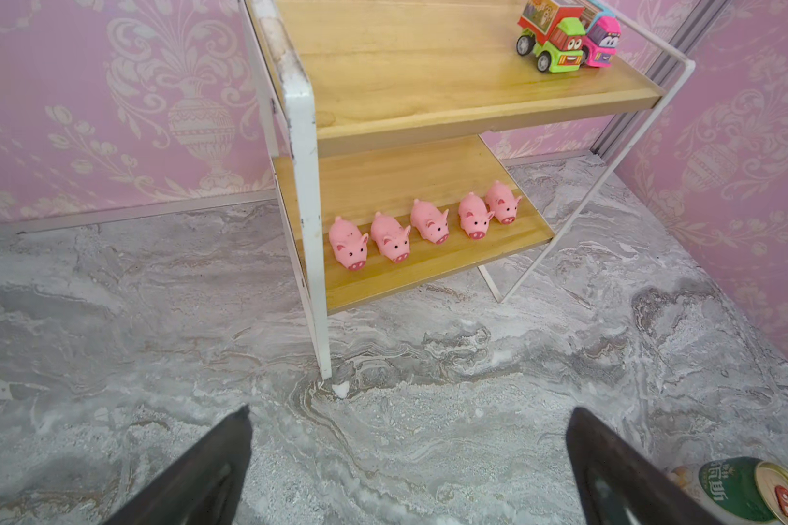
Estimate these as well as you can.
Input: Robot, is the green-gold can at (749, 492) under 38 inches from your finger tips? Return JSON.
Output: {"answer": true}
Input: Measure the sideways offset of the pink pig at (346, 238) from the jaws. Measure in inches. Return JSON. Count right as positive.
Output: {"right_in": -2.3}
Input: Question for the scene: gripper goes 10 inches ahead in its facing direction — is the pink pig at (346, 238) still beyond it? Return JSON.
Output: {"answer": false}
